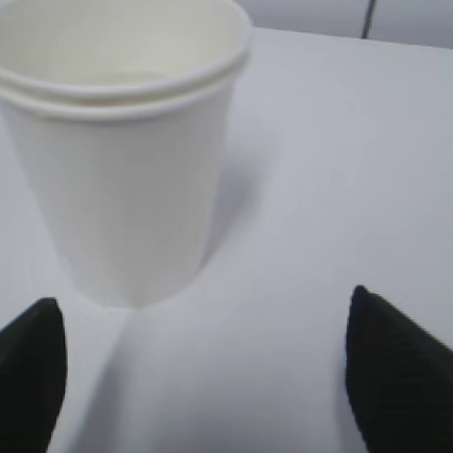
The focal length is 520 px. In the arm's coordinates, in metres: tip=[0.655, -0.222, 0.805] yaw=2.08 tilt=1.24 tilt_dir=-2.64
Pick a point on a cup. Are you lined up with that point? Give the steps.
Cup: at (119, 156)
Going straight down, the gripper lands at: (202, 426)
Error right in the image ≈ -0.022 m
Error up in the image ≈ 0.036 m
Image right, in the arm's axes = (cos(yaw), sin(yaw)) = (cos(2.08), sin(2.08)) = (-0.487, 0.873)
Image up, in the arm's axes = (-sin(yaw), cos(yaw)) = (-0.873, -0.487)
Move = error right * image right + error up * image up = -0.022 * (-0.487, 0.873) + 0.036 * (-0.873, -0.487) = (-0.021, -0.037) m
Goal = tip + move = (0.655, -0.222) + (-0.021, -0.037) = (0.634, -0.259) m
Distance to move = sqrt((-0.021)^2 + (-0.037)^2) = 0.043 m
Lined up (within 0.02 m)? 0.043 >= 0.02, so no
